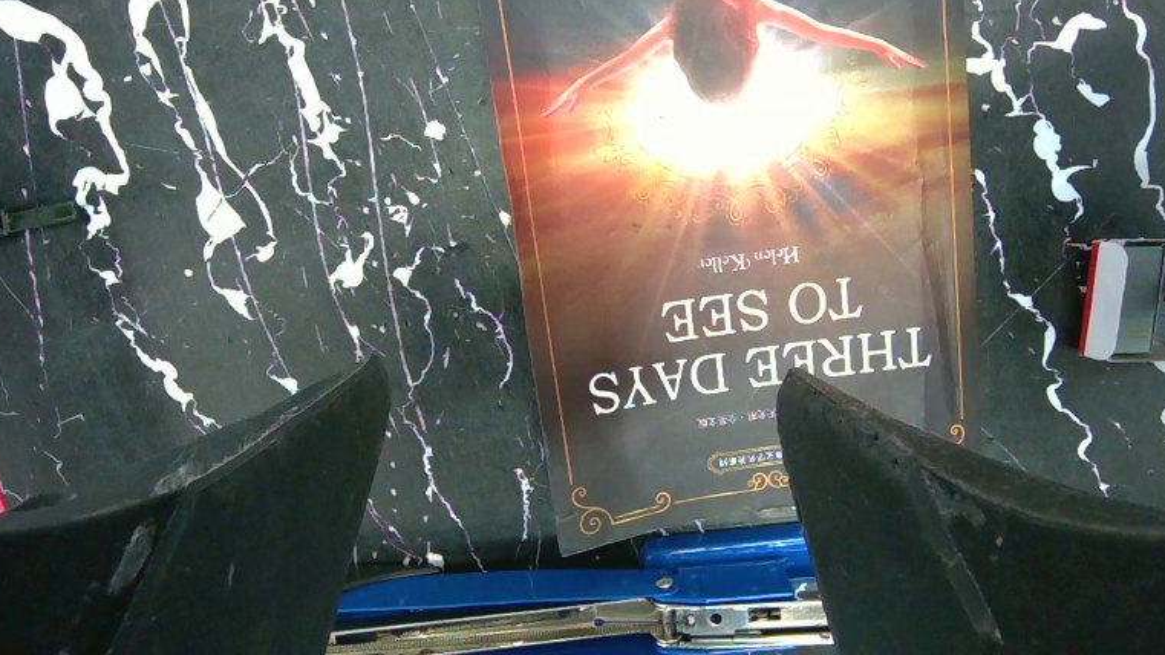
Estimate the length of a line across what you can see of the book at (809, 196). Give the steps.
True size ≈ 14.2 cm
Opposite edges: (515, 239), (969, 173)
Size in the image = √((969 - 515)² + (239 - 173)²) = 459 px
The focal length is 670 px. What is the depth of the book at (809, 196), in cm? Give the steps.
Distance from the camera = focal length · true size / size in the image = 670 · 14.2 / 459 = 20.7 cm
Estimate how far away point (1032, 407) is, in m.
0.225
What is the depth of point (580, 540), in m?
0.214
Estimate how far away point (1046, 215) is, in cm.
21.4
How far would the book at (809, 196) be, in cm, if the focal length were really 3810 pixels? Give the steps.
Distance from the camera = focal length · true size / size in the image = 3810 · 14.2 / 459 = 117.9 cm
